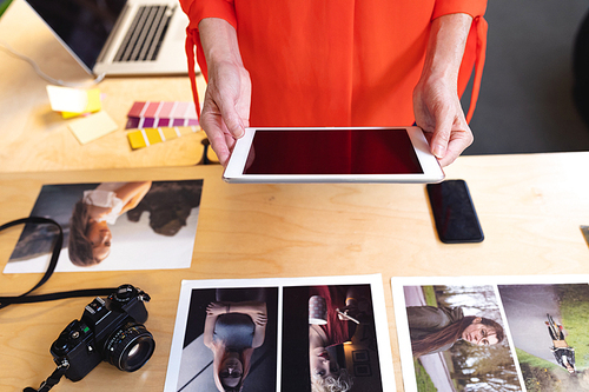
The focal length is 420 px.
measured depth of the black dslr camera seen at <106, 334> (centimetres) ... 49.1
the laptop keyboard seen at <145, 34> distance from viewpoint (centimetres) ... 97.6
nearest to cam (the photo of woman outdoors seen at <113, 227>|the white tablet seen at <333, 155>) ... white tablet
